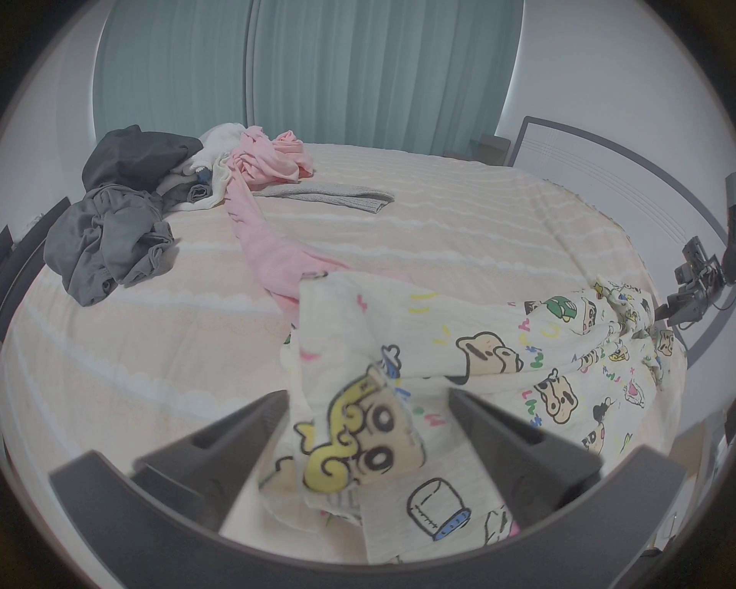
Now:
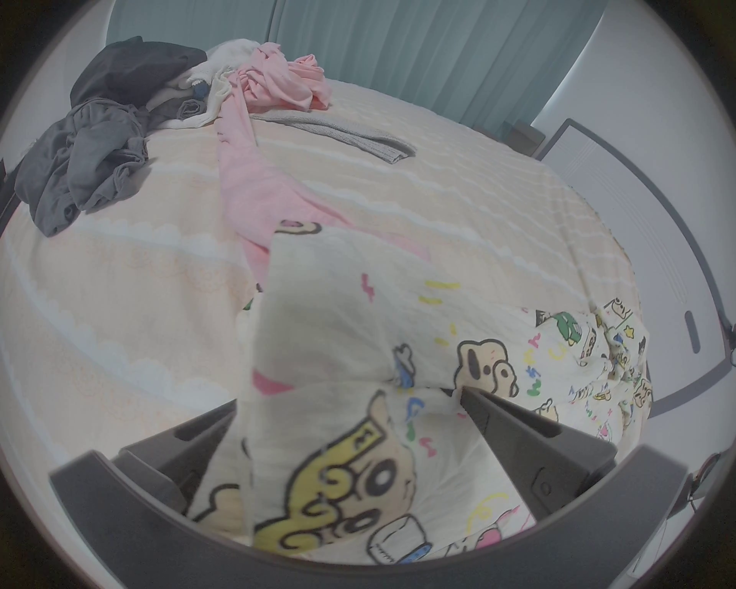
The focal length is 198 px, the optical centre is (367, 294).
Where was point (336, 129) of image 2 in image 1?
[324, 194]
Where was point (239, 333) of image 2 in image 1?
[282, 360]
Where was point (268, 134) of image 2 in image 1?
[270, 208]
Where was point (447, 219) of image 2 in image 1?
[429, 247]
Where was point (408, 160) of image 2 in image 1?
[389, 206]
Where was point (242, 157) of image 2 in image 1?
[258, 232]
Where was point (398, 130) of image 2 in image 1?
[376, 180]
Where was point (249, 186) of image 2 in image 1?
[270, 255]
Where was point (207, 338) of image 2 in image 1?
[257, 367]
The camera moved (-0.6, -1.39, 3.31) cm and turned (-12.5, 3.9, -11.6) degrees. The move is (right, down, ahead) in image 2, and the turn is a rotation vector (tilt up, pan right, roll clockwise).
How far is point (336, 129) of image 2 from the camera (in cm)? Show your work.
Same point in image 1: (324, 194)
Lens distortion: too large to triangulate
Depth ~ 20.9 cm
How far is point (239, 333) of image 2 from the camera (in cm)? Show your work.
Same point in image 1: (282, 360)
Lens distortion: too large to triangulate
Depth ~ 8.1 cm
